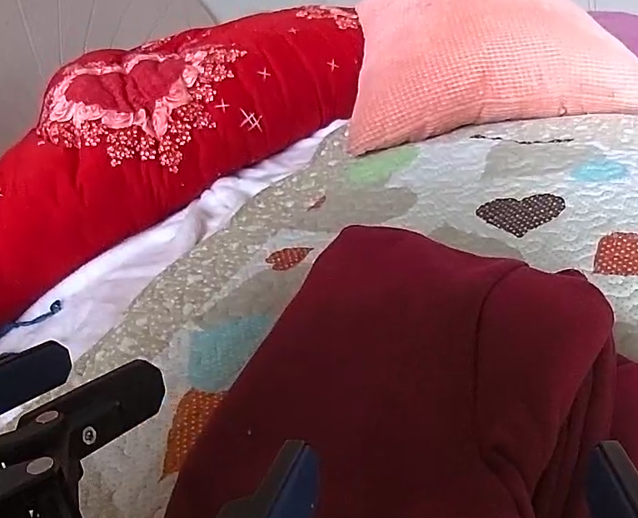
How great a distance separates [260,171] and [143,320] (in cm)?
34.4

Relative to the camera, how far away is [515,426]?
170 mm

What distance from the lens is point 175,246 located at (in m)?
0.575

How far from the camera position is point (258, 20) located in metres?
0.889

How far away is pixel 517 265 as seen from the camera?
251 millimetres

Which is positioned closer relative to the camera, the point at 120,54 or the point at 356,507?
the point at 356,507

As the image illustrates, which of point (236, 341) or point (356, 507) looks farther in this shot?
point (236, 341)

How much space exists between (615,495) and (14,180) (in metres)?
0.673

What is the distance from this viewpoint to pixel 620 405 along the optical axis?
20.4 centimetres

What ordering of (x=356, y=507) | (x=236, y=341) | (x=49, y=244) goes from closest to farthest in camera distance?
(x=356, y=507)
(x=236, y=341)
(x=49, y=244)

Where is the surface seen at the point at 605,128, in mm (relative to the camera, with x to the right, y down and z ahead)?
(320, -161, 516)

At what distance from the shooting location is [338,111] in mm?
791

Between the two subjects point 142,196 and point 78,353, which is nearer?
point 78,353

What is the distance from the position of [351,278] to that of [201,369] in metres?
0.155

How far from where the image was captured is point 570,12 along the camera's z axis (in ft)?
1.882

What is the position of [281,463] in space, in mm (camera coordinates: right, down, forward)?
(-9, 44, 106)

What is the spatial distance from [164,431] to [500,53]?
1.745 ft

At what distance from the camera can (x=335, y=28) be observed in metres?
0.807

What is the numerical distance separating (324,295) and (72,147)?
481 millimetres

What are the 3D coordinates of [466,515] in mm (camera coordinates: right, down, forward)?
(46, 84, 149)

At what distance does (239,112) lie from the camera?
68.9 cm

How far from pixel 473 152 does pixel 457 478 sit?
44.1cm

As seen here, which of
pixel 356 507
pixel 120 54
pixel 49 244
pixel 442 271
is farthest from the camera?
pixel 120 54
